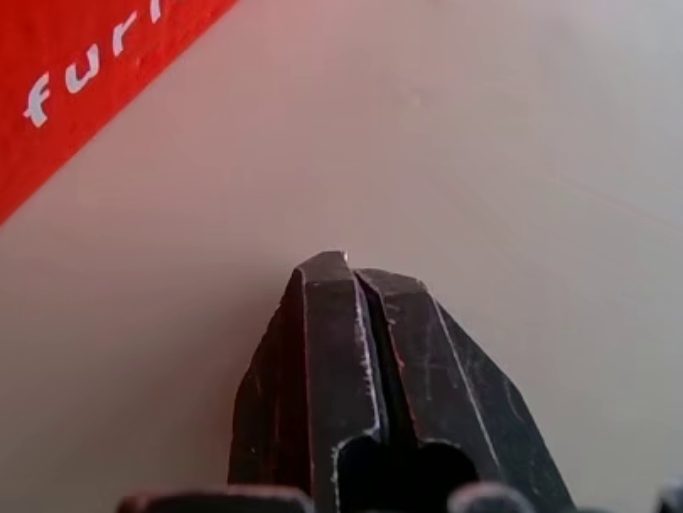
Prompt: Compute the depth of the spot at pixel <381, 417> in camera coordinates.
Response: 6.3 cm

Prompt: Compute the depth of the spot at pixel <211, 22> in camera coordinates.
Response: 12.4 cm

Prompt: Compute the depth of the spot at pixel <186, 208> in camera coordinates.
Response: 11.1 cm

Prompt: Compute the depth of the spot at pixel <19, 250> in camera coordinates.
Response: 10.0 cm

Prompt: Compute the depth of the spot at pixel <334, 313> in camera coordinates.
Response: 7.5 cm

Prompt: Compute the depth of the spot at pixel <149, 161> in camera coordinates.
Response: 11.2 cm

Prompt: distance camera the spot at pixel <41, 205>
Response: 10.4 cm

